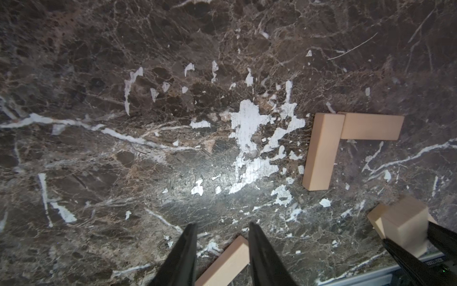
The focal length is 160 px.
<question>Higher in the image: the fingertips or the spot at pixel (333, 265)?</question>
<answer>the fingertips</answer>
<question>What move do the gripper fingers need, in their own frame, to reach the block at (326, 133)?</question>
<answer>right: 11.7 centimeters, up: 1.4 centimeters and forward: 10.6 centimeters</answer>
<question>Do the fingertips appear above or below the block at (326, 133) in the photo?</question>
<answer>below</answer>
